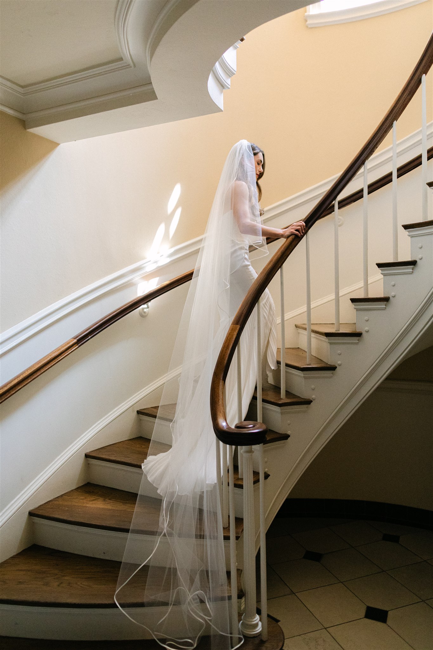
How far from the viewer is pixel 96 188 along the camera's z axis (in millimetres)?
2701

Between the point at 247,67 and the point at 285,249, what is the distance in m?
2.11

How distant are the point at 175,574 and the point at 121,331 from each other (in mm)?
1485

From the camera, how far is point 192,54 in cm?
165

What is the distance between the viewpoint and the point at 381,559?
296 cm

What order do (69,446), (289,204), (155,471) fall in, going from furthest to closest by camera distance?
(289,204) > (69,446) > (155,471)

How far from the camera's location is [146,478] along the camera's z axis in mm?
2178

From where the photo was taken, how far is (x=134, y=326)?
2.95 meters

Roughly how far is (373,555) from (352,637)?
34.4 inches

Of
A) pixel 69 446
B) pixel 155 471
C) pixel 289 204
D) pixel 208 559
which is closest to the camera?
pixel 208 559

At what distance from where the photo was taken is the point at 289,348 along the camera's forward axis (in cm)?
327

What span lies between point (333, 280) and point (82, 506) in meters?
2.39

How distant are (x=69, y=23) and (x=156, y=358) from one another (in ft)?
6.56

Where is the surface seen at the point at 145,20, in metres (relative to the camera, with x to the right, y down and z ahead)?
(-0.25, -1.09, 1.61)

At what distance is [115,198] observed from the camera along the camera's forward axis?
283 cm

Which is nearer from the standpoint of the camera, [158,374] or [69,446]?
[69,446]

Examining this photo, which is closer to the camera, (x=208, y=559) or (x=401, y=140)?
(x=208, y=559)

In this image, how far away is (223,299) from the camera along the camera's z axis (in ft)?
7.41

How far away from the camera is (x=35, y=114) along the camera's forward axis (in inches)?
86.3

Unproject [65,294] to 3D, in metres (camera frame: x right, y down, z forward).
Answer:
(-0.85, -0.17, 2.55)

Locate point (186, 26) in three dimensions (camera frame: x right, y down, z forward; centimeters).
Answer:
(-10, -100, 151)

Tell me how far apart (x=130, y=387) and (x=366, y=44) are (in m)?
3.19

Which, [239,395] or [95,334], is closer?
[239,395]
